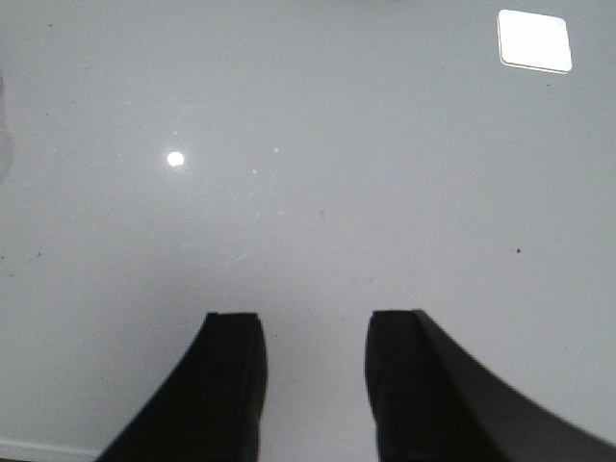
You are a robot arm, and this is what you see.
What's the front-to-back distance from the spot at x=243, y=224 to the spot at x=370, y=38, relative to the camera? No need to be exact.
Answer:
The gap is 89 millimetres.
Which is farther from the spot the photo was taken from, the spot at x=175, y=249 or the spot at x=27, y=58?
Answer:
Probably the spot at x=27, y=58.
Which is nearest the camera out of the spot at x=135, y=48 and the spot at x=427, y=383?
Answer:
It's the spot at x=427, y=383.
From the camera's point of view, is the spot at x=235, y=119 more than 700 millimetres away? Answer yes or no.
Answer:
No.
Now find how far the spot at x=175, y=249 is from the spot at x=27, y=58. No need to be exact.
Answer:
I get 218 millimetres.
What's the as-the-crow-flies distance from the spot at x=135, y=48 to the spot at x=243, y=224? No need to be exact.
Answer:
Approximately 192 millimetres.
